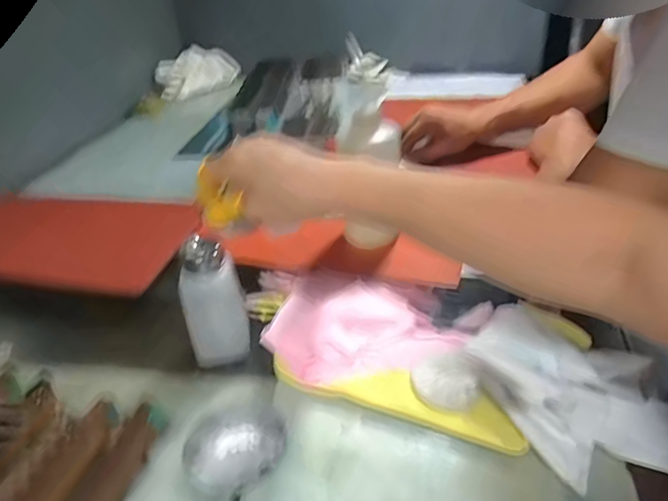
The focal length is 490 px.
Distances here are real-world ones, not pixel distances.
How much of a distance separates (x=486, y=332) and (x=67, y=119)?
4.490 feet

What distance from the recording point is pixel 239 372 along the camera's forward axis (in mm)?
499

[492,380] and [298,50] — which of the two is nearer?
[492,380]

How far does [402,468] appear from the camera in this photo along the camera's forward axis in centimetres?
39.6

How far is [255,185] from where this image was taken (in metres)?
0.349

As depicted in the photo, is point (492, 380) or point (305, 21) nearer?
point (492, 380)

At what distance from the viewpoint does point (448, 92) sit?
4.000ft

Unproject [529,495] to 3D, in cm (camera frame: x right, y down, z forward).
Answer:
(14.6, 18.3, 36.9)

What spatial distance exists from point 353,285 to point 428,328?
0.095m

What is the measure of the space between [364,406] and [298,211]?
19.8cm

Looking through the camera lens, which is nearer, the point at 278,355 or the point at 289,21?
the point at 278,355

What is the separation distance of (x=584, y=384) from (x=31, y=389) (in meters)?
0.478

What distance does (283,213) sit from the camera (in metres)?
0.353

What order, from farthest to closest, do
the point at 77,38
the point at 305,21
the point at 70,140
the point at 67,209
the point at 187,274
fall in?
the point at 70,140, the point at 77,38, the point at 305,21, the point at 67,209, the point at 187,274

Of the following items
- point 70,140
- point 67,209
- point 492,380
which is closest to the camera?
point 492,380

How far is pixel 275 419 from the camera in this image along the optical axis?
0.449 m

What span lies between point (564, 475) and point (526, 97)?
62.8 cm

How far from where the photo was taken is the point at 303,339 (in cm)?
49.5

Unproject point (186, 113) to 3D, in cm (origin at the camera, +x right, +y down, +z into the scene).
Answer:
(-37.8, -35.1, 126.8)

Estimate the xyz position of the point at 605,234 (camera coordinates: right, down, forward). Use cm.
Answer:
(16.3, -1.0, 29.6)

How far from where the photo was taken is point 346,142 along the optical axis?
21.58 inches

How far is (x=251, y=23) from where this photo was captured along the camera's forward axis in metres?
1.212

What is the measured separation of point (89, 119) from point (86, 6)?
0.299 meters
